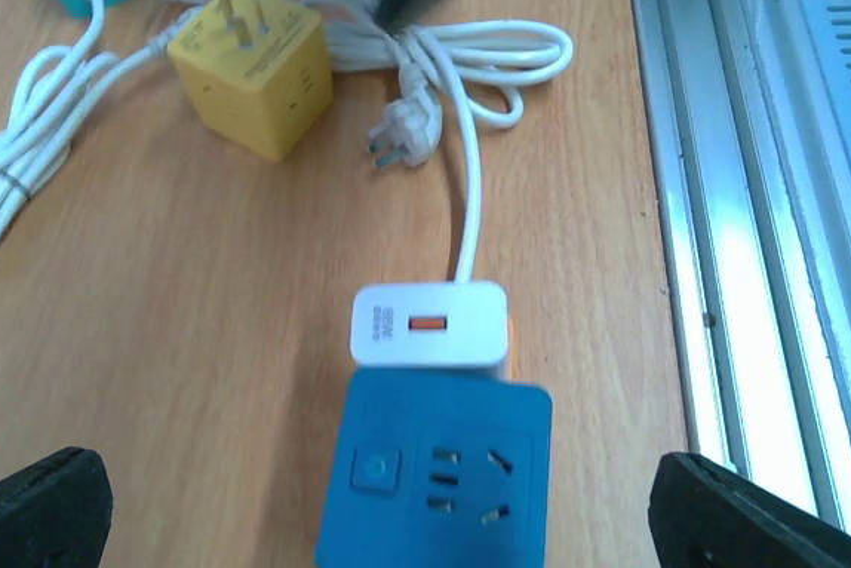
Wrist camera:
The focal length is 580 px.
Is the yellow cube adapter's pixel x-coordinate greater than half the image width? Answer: no
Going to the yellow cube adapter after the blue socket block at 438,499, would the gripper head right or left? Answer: left
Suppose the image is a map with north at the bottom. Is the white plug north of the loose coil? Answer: yes
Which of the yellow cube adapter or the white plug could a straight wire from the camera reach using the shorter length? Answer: the white plug
